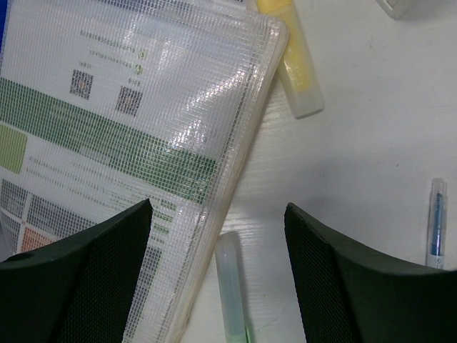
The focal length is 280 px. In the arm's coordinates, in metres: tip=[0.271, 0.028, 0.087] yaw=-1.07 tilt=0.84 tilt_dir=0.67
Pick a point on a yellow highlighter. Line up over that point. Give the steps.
Yellow highlighter: pixel (296, 64)
Spot straight below the gripper: (239, 189)
Error right in the image ~ 0.043 m
Error up in the image ~ 0.093 m
Image right, in the arm's axes = (cos(yaw), sin(yaw)) = (cos(-1.07), sin(-1.07)) = (0.480, -0.877)
Image up, in the arm's axes = (-sin(yaw), cos(yaw)) = (0.877, 0.480)
Move = error right * image right + error up * image up = 0.043 * (0.480, -0.877) + 0.093 * (0.877, 0.480) = (0.102, 0.007) m
Target = tip + move = (0.271, 0.028) + (0.102, 0.007) = (0.373, 0.035) m
Distance to move = sqrt(0.102**2 + 0.007**2) = 0.102 m
Lined up before moving (within 0.02 m)? 0.102 >= 0.02, so no
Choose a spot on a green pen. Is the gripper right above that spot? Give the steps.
Green pen: pixel (231, 286)
Spot straight below the gripper: (239, 189)
Error right in the image ~ -0.003 m
Error up in the image ~ -0.076 m
Image right, in the arm's axes = (cos(yaw), sin(yaw)) = (cos(-1.07), sin(-1.07)) = (0.480, -0.877)
Image up, in the arm's axes = (-sin(yaw), cos(yaw)) = (0.877, 0.480)
Move = error right * image right + error up * image up = -0.003 * (0.480, -0.877) + (-0.076) * (0.877, 0.480) = (-0.068, -0.034) m
Target = tip + move = (0.271, 0.028) + (-0.068, -0.034) = (0.203, -0.006) m
Distance to move = sqrt((-0.068)**2 + (-0.034)**2) = 0.076 m
Lined up (within 0.02 m)? 0.076 >= 0.02, so no
